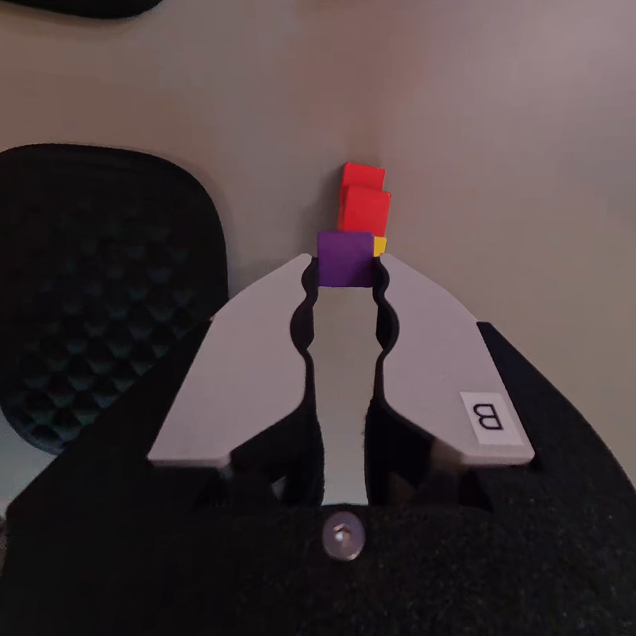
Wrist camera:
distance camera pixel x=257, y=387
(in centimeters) 7.9 centimeters, roughly.
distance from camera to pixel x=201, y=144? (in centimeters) Estimated at 18.8 centimeters.
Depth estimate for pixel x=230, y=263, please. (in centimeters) About 21.2 centimeters.
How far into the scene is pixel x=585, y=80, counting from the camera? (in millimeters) 167 millimeters, roughly.
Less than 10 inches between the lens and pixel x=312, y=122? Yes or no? yes
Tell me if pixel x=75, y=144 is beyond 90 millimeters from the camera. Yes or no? yes
